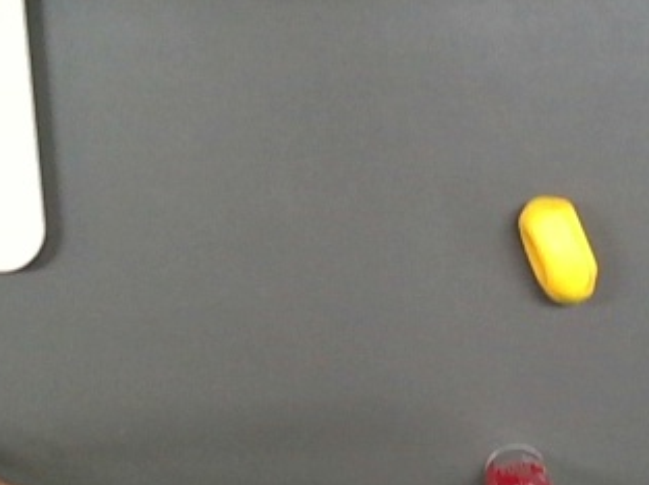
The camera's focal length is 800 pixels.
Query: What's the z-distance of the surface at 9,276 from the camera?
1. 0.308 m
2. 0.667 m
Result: 2
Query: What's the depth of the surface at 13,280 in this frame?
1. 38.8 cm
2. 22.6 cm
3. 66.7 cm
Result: 3
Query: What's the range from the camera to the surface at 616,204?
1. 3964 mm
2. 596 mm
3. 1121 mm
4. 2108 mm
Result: 2
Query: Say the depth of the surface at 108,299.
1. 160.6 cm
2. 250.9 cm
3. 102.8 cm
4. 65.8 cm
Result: 4
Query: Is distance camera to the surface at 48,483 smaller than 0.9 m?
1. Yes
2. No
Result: 1
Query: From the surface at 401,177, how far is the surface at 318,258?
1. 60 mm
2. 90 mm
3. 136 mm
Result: 2
